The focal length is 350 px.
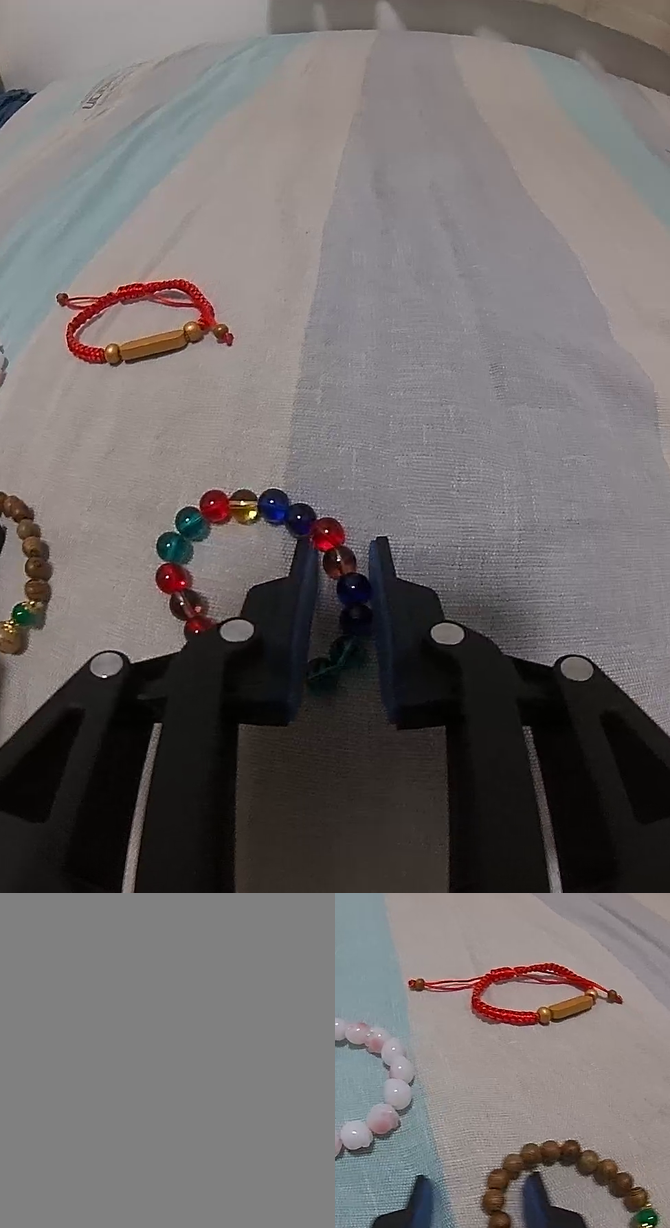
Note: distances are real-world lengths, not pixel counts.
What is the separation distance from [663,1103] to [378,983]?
6.61 inches

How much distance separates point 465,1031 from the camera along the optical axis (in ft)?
0.553

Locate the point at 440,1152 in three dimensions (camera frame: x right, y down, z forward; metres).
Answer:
(-0.023, 0.033, 0.123)

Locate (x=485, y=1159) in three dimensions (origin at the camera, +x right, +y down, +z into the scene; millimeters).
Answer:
(-6, 36, 123)

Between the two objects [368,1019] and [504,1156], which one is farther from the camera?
[368,1019]

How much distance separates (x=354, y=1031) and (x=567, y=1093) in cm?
10.1

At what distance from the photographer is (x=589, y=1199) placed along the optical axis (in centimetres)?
11.5

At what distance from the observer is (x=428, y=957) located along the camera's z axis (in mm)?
220

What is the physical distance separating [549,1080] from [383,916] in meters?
0.218

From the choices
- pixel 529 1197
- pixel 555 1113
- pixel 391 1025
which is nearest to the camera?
pixel 529 1197

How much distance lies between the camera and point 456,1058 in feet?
0.511

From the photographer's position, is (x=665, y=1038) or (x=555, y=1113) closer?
(x=555, y=1113)

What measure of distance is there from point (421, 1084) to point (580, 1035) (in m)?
0.082

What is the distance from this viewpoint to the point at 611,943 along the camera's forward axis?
258 mm

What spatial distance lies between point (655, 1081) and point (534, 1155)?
0.257 ft

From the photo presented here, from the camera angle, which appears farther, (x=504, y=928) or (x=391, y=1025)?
(x=504, y=928)

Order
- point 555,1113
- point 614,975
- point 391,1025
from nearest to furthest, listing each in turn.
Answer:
point 555,1113 < point 391,1025 < point 614,975

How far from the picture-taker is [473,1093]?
14.3 centimetres

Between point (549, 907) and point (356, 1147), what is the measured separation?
27.2cm

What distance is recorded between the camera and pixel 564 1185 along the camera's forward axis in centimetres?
11.8

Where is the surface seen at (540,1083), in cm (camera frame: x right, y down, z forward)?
(1.6, 1.0, 15.1)

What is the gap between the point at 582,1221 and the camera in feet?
0.293

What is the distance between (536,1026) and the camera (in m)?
0.175
